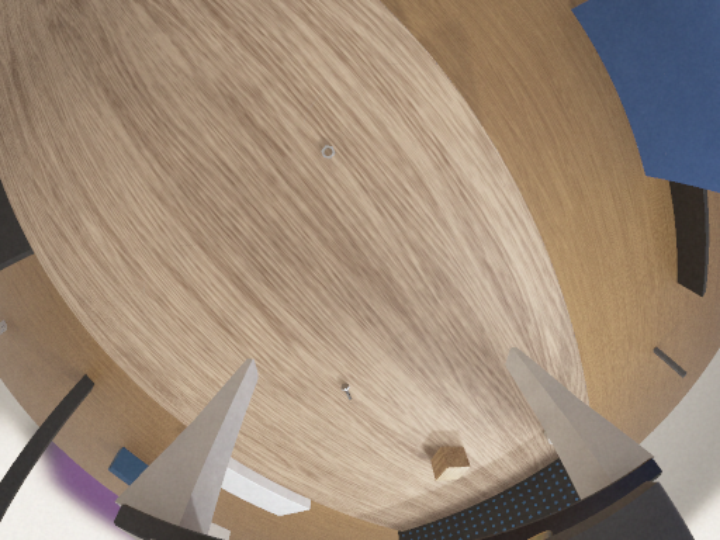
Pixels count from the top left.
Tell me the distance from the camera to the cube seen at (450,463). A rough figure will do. Close to 322 mm.
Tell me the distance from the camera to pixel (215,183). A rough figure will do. Close to 215 mm.
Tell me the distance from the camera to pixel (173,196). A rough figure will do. Close to 216 mm.
